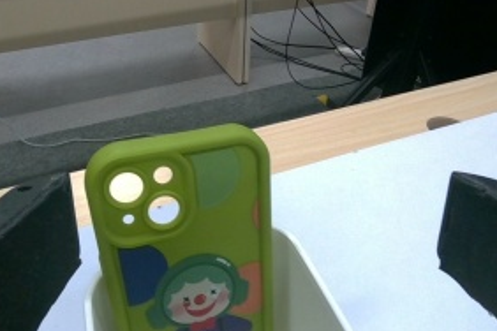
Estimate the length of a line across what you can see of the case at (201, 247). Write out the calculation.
Real span ≈ 7.6 cm
Edges: (99, 249), (270, 246)
Span in the image = √((270 − 99)² + (249 − 246)²) = 171 px
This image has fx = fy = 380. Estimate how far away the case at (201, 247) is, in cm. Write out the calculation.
Distance from the camera = focal length × real span ÷ span in the image = 380 × 7.6 ÷ 171 = 16.9 cm
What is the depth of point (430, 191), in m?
0.35
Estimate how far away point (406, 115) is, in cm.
47.3
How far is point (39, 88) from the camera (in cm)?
183.8
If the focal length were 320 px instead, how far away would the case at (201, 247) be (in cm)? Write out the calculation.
Distance from the camera = focal length × real span ÷ span in the image = 320 × 7.6 ÷ 171 = 14.2 cm
